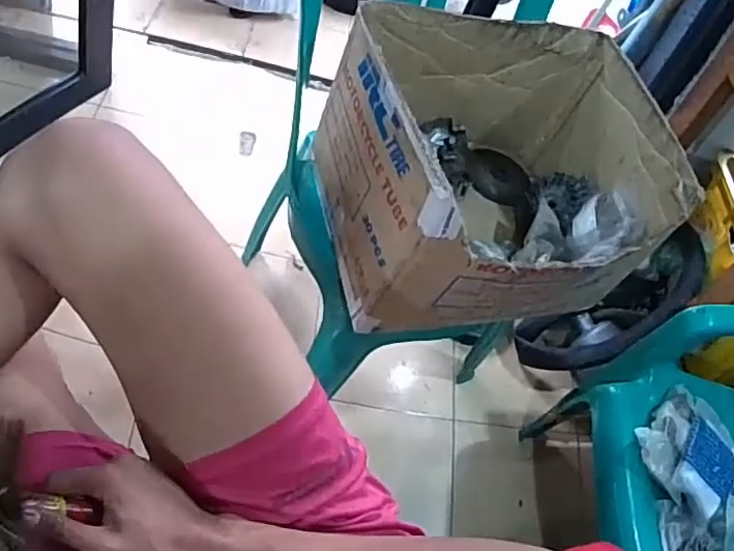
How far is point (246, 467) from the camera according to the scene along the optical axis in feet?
1.551

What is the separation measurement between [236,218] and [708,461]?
3.585 ft

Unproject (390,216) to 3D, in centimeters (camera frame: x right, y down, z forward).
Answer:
(2.6, -6.4, 68.5)

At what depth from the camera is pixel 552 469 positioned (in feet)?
4.304

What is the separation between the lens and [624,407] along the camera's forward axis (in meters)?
0.989

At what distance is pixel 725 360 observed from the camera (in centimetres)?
149.3

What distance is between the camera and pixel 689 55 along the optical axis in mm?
1394

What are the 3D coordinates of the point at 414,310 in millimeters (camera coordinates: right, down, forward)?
(58, 43, 770)

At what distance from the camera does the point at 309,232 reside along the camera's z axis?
3.007ft

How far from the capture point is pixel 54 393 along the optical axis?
1.716 ft

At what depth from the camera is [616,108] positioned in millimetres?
858

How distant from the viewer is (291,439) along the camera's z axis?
0.477 m

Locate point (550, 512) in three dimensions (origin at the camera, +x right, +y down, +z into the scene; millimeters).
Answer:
(389, 514, 1252)
